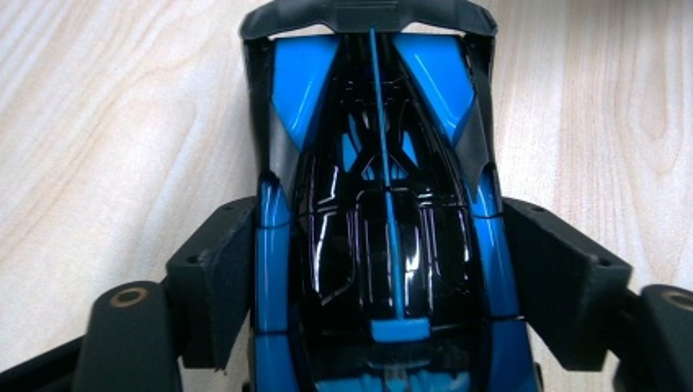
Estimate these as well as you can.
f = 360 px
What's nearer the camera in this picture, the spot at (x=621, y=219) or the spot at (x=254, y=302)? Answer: the spot at (x=254, y=302)
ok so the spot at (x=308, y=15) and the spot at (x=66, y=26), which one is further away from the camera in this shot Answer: the spot at (x=66, y=26)
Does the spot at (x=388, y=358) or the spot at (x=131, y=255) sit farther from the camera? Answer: the spot at (x=131, y=255)
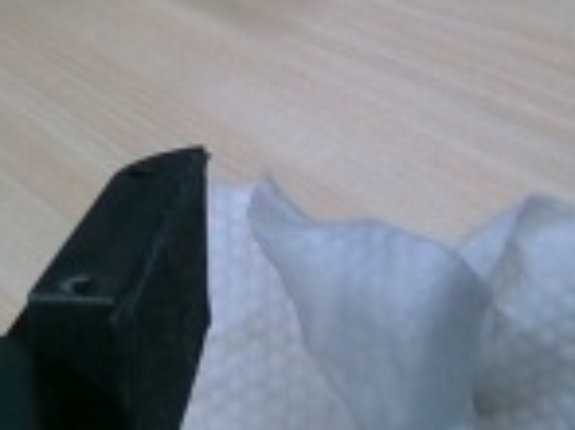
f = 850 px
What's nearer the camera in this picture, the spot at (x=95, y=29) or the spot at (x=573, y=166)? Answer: the spot at (x=573, y=166)
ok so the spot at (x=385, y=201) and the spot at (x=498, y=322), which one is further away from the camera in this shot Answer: the spot at (x=385, y=201)
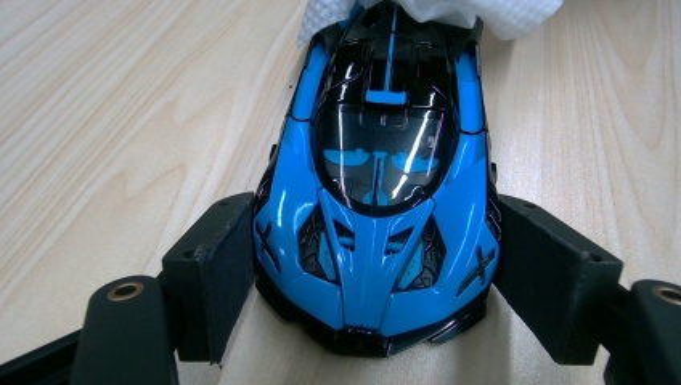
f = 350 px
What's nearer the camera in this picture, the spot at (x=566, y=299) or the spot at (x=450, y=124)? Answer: the spot at (x=566, y=299)
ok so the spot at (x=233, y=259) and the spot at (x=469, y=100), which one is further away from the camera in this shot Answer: the spot at (x=469, y=100)
